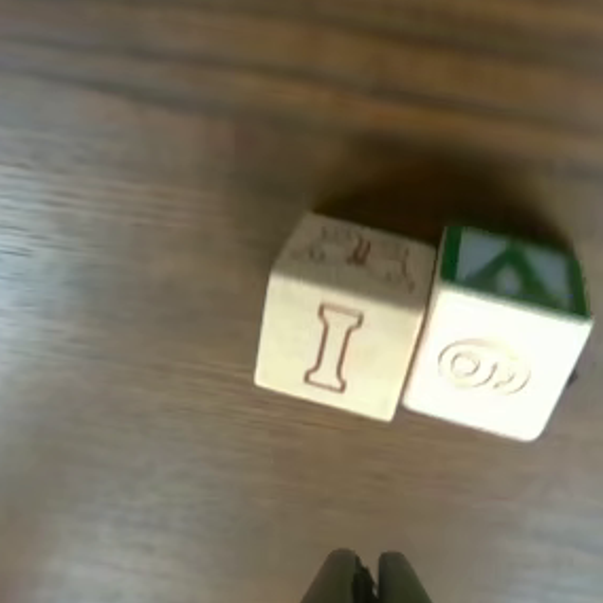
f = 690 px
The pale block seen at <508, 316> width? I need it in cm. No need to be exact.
3

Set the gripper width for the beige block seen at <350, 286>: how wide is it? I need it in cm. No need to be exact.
3

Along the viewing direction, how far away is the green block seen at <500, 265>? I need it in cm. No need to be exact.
14

